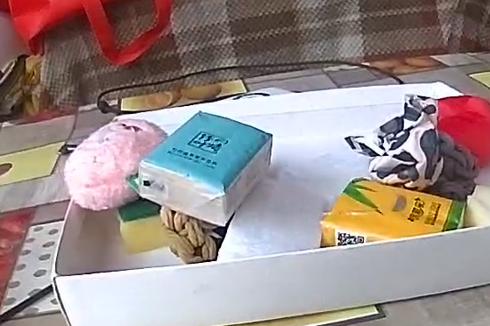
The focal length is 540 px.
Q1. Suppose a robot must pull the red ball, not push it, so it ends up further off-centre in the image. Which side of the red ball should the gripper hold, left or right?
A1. right

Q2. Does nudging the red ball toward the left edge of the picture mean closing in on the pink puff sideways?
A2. yes

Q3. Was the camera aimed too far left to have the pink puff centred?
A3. no

